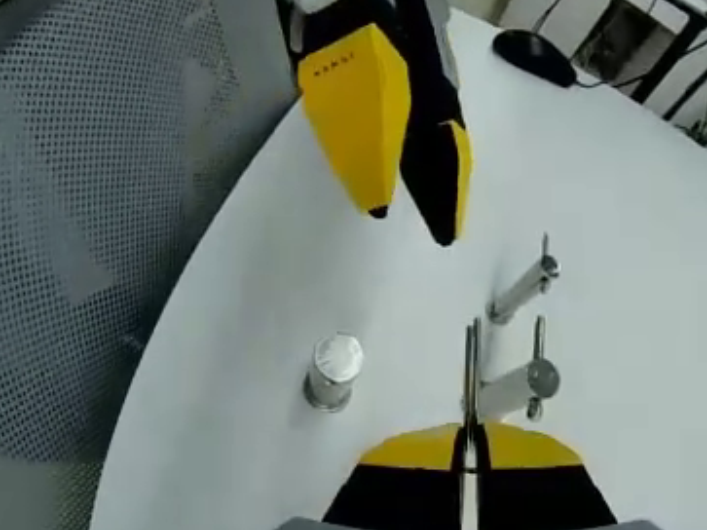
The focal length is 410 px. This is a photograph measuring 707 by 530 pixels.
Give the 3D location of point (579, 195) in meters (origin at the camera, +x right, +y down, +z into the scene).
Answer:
(0.195, -0.060, 0.315)

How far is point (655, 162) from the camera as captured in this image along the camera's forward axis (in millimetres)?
375

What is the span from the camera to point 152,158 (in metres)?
0.24

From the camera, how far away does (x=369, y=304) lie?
23.6cm

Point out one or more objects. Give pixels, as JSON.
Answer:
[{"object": "cotter pin", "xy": [470, 382]}]

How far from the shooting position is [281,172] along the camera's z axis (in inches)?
10.66

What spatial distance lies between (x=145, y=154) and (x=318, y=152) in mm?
122

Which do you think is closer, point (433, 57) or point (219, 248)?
point (433, 57)

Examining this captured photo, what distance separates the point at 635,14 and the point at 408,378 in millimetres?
2592

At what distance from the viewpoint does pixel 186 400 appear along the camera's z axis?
193 millimetres

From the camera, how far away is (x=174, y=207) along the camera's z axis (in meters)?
0.27

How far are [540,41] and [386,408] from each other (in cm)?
42.1

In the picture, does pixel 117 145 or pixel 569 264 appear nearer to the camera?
pixel 117 145

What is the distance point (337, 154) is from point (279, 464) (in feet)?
0.51

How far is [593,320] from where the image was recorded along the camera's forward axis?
0.26m

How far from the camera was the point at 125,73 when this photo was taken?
19.3cm

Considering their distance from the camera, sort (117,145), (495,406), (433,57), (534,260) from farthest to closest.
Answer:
1. (534,260)
2. (117,145)
3. (495,406)
4. (433,57)

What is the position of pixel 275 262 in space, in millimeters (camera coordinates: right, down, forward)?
(-46, -1, 239)
